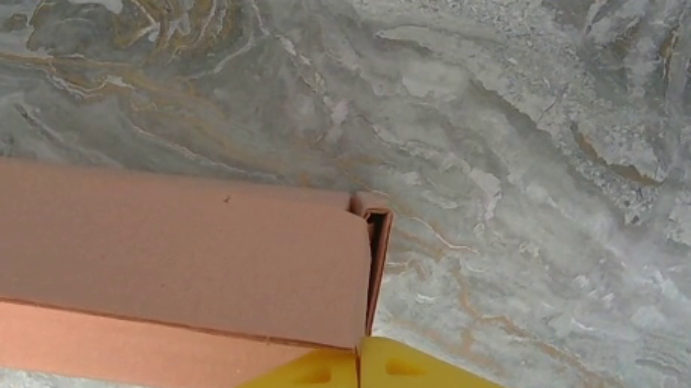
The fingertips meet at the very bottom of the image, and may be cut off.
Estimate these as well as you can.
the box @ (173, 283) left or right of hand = left
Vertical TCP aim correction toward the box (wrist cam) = up
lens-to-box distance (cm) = 9.7
